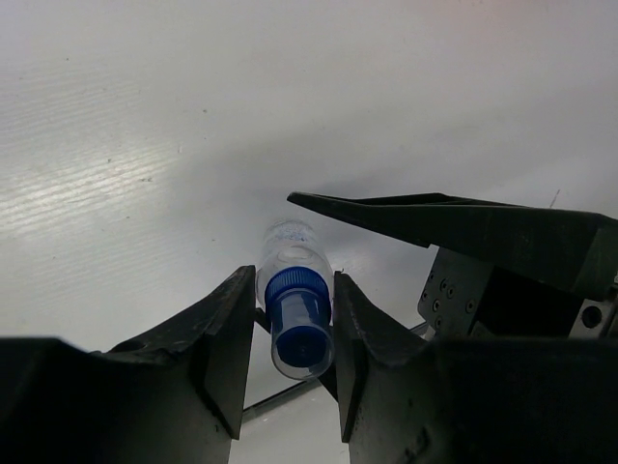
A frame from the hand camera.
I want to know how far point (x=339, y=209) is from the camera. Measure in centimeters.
16 centimeters

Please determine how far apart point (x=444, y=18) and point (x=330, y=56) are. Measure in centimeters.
14 centimeters

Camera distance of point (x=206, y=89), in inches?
13 inches

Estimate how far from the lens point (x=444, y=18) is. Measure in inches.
15 inches

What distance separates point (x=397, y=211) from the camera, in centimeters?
14 centimeters

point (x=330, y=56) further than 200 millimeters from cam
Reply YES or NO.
YES

